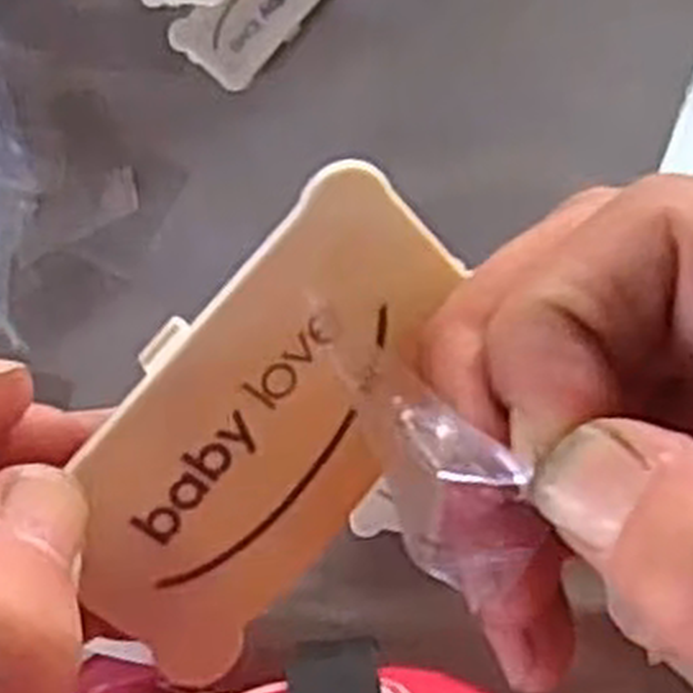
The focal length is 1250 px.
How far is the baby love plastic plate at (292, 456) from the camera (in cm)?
18.0
